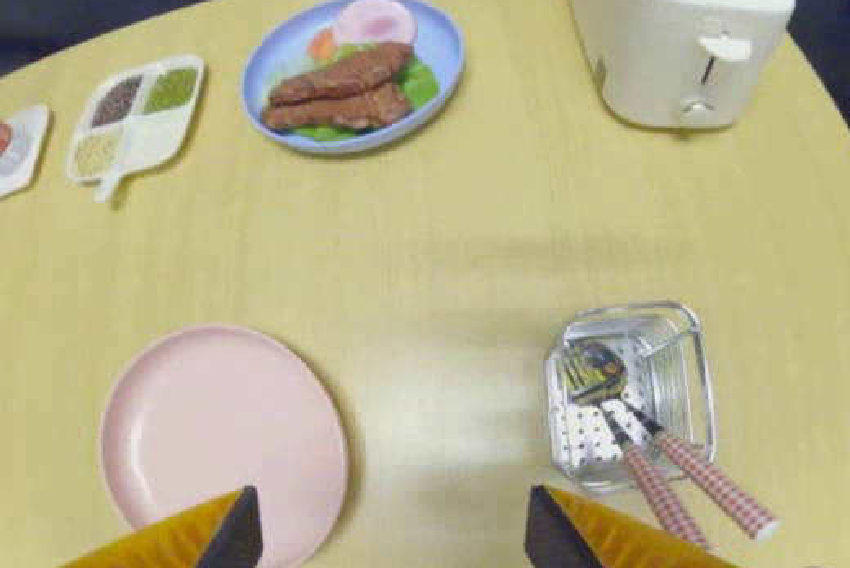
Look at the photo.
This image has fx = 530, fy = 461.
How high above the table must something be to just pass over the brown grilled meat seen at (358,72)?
4.1 cm

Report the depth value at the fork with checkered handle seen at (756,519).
16.5 cm

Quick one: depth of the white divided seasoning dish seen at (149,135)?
45.6 cm

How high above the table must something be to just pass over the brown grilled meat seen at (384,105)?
3.7 cm

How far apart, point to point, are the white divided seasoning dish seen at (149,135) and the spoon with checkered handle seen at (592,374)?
45.7 cm

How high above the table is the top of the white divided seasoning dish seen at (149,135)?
2.2 cm

